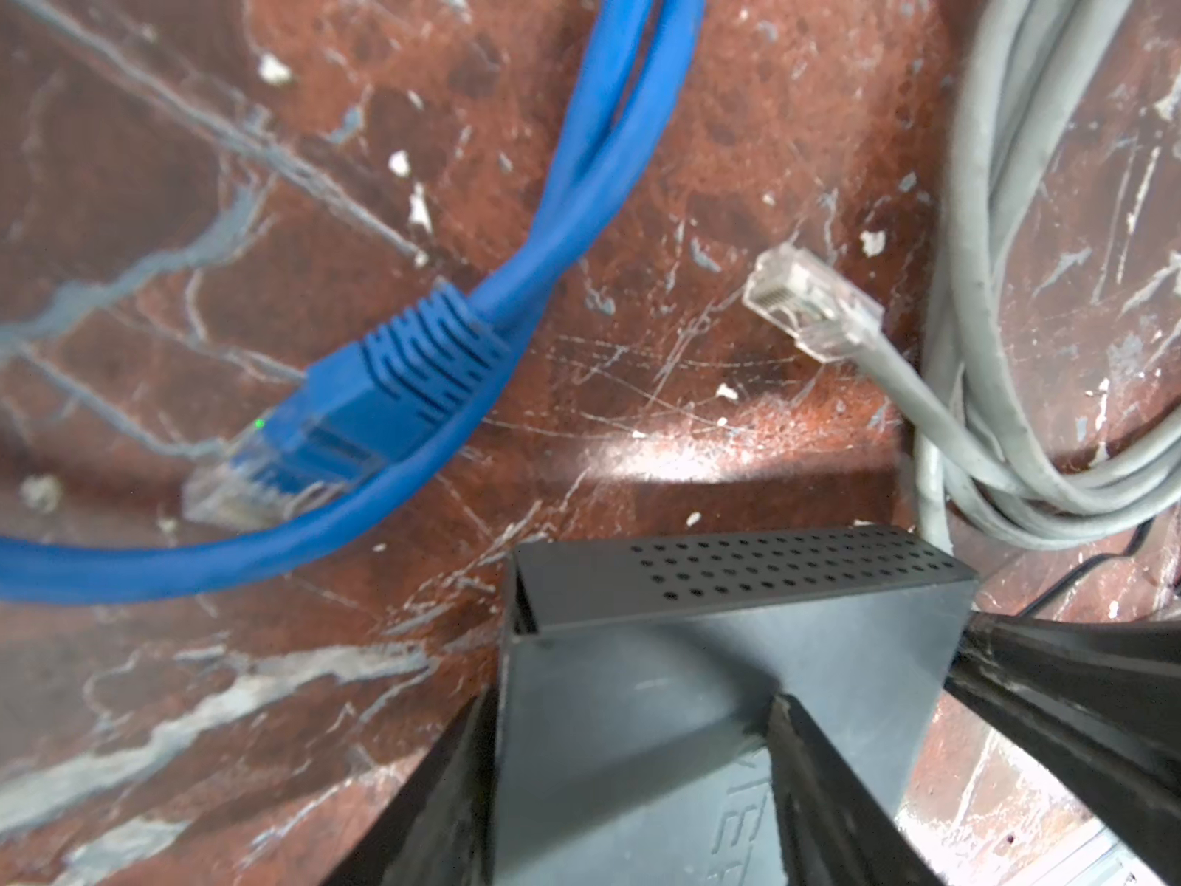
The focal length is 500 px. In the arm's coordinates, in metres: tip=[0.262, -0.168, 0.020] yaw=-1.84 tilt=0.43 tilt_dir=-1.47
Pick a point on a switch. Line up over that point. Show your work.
Switch: pixel (743, 646)
Going straight down, the gripper lands at: (630, 729)
Offset right in the image ≈ 0.016 m
Offset up in the image ≈ 0.021 m
Image right, in the arm's axes = (cos(yaw), sin(yaw)) = (cos(-1.84), sin(-1.84)) = (-0.266, -0.964)
Image up, in the arm's axes = (-sin(yaw), cos(yaw)) = (0.964, -0.266)
Move = offset right × image right + offset up × image up = 0.016 × (-0.266, -0.964) + 0.021 × (0.964, -0.266) = (0.016, -0.021) m
Goal = tip + move = (0.262, -0.168) + (0.016, -0.021) = (0.278, -0.189) m
Length of the move = √(0.016² + (-0.021)²) = 0.026 m
Lined up to begin with (within 0.02 m)? 0.026 ≥ 0.02, so no
